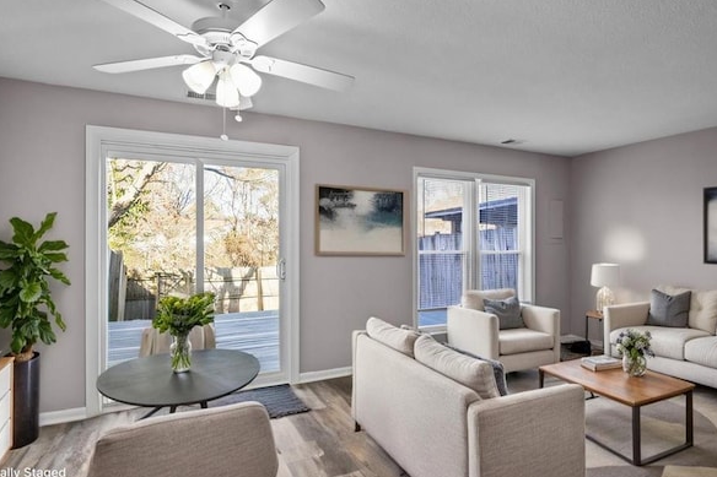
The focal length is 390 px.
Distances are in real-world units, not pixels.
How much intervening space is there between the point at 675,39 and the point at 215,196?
3489 mm

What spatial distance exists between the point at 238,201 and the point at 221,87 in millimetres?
1765

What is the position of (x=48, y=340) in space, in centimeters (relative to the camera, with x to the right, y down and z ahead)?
(-214, 70, 263)

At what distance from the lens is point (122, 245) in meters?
3.21

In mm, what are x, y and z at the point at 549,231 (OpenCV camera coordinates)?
(2598, -102, 5439)

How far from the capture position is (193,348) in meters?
2.73

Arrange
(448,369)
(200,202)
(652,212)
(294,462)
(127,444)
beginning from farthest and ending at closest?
(652,212), (200,202), (294,462), (448,369), (127,444)

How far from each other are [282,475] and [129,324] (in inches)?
73.9

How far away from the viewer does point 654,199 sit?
4675 mm

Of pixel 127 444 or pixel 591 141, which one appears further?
pixel 591 141

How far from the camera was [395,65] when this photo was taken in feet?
8.79

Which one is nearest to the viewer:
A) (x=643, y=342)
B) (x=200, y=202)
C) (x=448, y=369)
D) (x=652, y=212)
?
(x=448, y=369)

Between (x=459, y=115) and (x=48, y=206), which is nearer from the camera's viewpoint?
(x=48, y=206)

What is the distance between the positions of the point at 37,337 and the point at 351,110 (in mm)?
2989

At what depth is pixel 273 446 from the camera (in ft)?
4.91

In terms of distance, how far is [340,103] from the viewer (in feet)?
11.2

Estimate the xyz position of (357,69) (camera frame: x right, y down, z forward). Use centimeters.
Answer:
(-1, -118, 272)

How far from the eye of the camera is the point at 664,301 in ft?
13.5

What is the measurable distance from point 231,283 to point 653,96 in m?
3.96

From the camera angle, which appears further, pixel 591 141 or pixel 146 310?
pixel 591 141

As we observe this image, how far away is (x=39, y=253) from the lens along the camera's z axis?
2603 mm

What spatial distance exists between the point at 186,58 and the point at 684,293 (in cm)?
494

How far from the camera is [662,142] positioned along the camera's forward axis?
4614 millimetres
